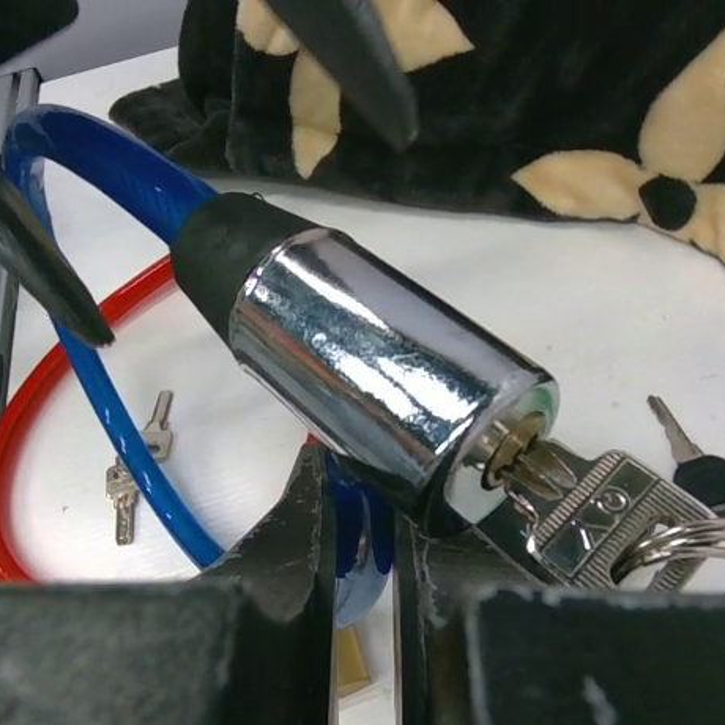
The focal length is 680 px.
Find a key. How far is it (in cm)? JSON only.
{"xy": [708, 476], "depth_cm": 26.7}
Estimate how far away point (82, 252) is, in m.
0.42
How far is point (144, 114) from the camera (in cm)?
49.5
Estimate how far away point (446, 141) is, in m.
0.37
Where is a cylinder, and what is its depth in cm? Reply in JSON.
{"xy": [412, 390], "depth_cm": 8.3}
